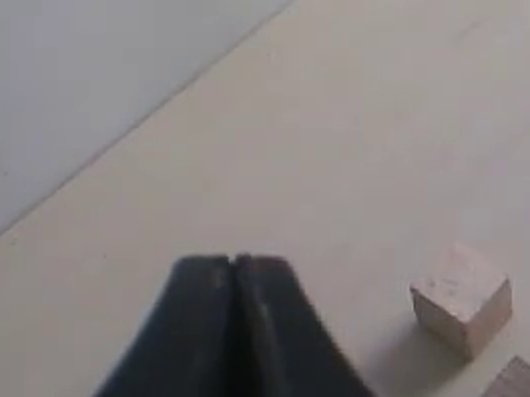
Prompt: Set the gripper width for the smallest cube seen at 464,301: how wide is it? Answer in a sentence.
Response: Side to side, the width of the smallest cube seen at 464,301 is about 1.9 inches.

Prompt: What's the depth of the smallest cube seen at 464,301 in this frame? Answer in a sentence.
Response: The camera is separated from the smallest cube seen at 464,301 by 21.2 inches.

